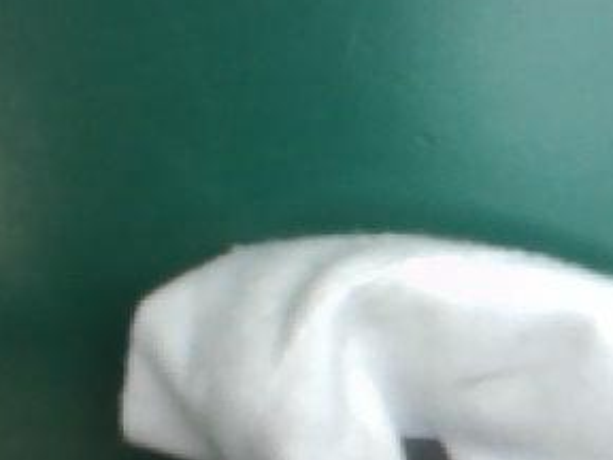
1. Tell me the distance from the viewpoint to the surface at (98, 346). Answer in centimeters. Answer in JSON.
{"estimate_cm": 11.7}
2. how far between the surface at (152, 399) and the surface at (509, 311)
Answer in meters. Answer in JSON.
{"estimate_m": 0.040}
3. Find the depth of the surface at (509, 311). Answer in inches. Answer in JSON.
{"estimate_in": 4.4}
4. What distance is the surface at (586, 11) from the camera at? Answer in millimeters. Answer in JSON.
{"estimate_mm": 107}
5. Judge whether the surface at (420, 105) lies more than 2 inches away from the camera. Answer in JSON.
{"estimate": true}
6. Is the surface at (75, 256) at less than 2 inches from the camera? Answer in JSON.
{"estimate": false}
